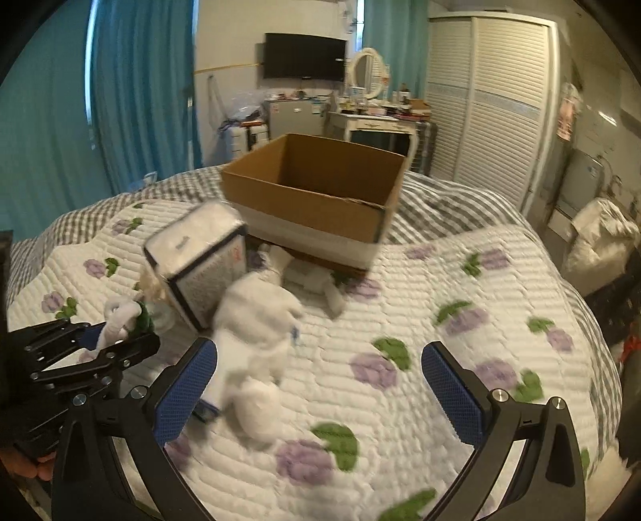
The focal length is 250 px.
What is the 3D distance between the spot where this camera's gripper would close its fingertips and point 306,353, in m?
0.11

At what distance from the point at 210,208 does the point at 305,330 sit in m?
0.15

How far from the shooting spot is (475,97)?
1477 mm

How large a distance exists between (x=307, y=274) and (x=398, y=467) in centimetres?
22.8

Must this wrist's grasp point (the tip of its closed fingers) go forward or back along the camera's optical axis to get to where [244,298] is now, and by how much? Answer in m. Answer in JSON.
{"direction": "forward", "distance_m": 0.056}

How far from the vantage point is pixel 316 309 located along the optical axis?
276 millimetres

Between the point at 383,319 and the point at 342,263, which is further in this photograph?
the point at 342,263

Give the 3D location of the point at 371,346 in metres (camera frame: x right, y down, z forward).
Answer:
(0.052, 0.078, 0.240)

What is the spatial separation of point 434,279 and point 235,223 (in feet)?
0.85

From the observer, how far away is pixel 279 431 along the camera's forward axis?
0.15 meters

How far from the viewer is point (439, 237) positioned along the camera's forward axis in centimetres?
35.9

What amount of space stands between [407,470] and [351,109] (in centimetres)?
217.9

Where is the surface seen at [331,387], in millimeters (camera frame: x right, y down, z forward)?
(10, 105, 202)

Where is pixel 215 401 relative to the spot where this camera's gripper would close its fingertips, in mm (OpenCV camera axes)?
(-68, 48, 3)

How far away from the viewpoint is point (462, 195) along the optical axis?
366mm

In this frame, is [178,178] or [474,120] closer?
[178,178]

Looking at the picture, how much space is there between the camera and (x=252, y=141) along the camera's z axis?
1501 millimetres

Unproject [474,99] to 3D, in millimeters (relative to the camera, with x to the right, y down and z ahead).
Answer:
(1386, -1528, 1498)

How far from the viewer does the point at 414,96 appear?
1.99 m

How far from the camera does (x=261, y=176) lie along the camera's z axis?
1.241 ft

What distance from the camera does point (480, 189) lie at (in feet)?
1.19

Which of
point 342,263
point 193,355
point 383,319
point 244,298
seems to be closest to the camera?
point 193,355

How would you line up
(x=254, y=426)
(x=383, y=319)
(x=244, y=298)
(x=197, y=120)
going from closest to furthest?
(x=254, y=426)
(x=244, y=298)
(x=383, y=319)
(x=197, y=120)

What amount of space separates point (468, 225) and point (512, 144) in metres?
1.92

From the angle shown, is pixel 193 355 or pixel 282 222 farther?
pixel 282 222

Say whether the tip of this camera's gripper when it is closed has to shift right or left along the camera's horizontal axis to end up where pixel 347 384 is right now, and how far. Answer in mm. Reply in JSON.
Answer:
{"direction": "right", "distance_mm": 23}

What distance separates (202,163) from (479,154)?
96.05 inches
